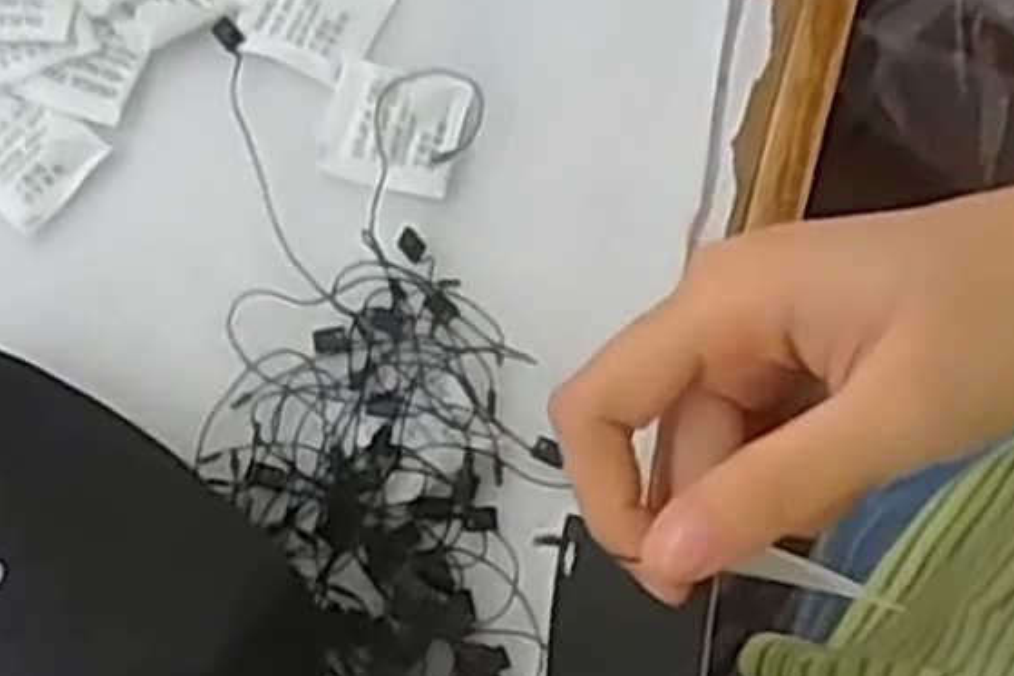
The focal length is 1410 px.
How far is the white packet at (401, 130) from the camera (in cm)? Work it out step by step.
Opposite edges: (327, 110), (471, 141)
True size ≈ 4.6 cm
Size in pixels = √((471 - 327)² + (141 - 110)²) = 147 px
Distance from the camera = focal length × true size / size in pixels = 1410 × 4.6 / 147 = 44.1 cm
